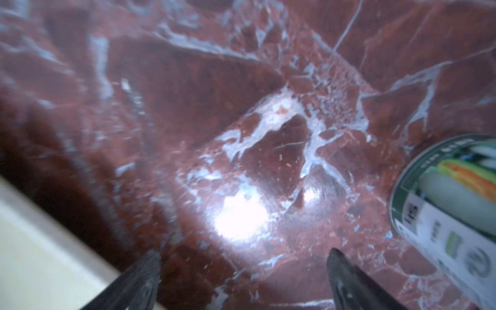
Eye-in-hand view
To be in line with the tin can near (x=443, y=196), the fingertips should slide 9.8 cm to the right.
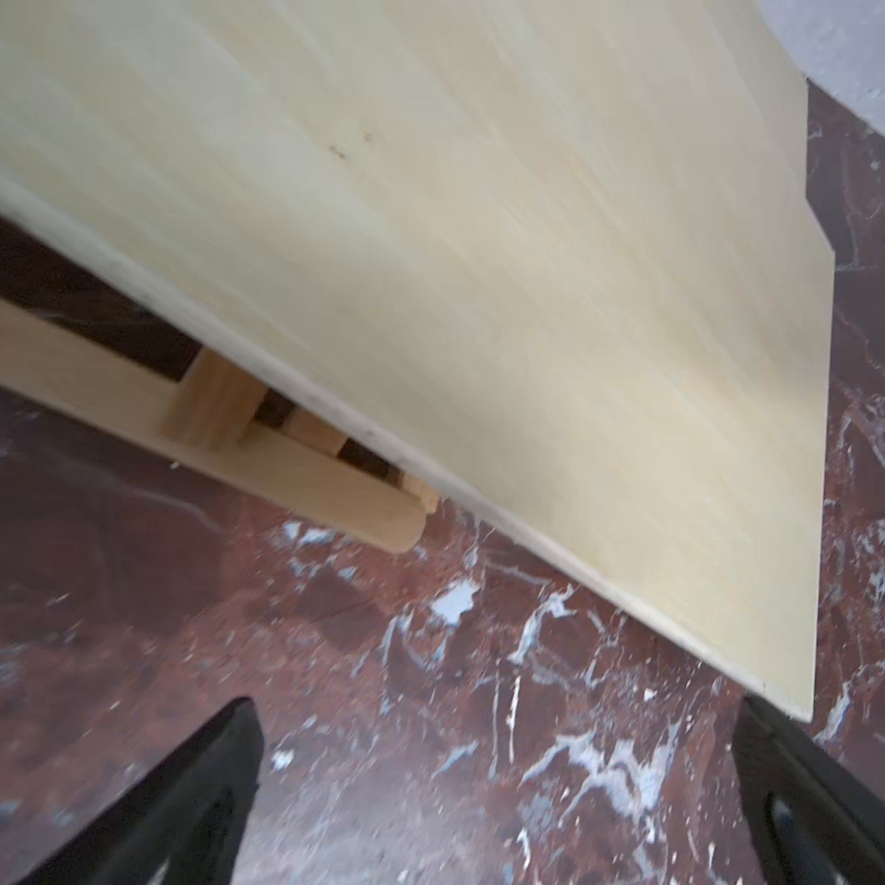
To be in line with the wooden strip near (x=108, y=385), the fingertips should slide 10.6 cm to the left.
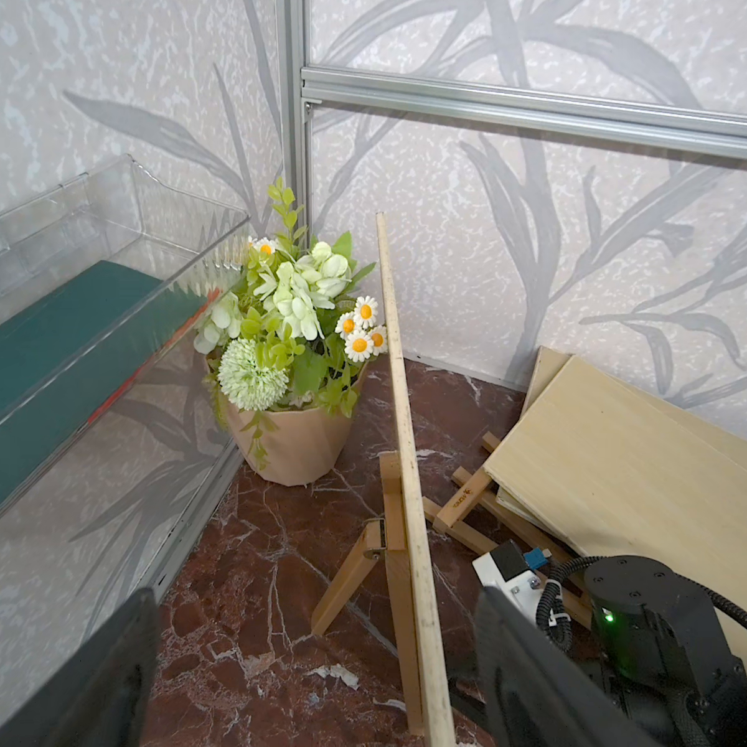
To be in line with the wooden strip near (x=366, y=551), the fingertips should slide 4.0 cm to the right.
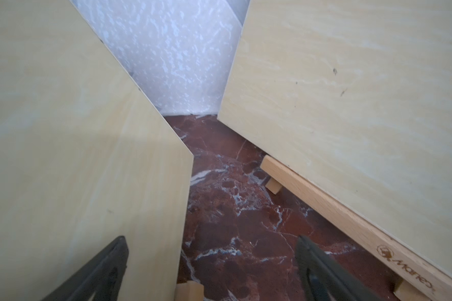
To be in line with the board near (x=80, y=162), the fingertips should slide 7.9 cm to the left.
